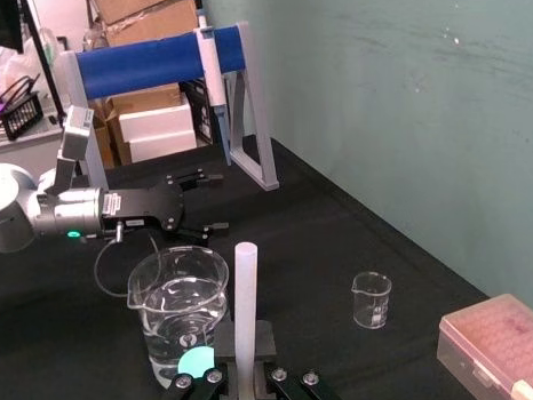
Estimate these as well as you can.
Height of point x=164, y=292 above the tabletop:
8.8 centimetres
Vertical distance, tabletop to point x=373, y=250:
0.0 centimetres
